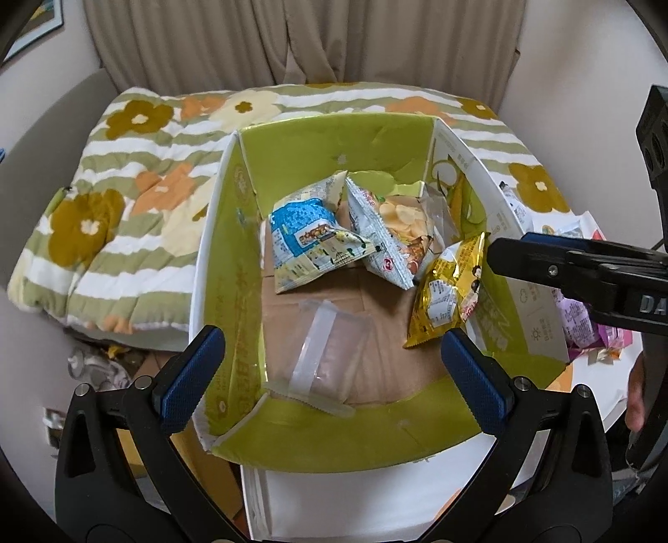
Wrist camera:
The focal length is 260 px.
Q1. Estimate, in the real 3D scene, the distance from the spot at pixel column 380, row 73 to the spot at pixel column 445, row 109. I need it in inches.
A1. 14.7 inches

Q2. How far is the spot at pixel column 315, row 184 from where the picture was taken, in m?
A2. 0.255 metres

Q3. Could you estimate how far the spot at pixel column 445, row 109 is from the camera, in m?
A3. 0.895 metres

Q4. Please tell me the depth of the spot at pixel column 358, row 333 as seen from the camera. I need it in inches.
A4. 9.7 inches

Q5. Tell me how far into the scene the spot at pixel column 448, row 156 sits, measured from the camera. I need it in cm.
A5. 26.5 centimetres

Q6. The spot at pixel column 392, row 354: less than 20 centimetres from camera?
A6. no

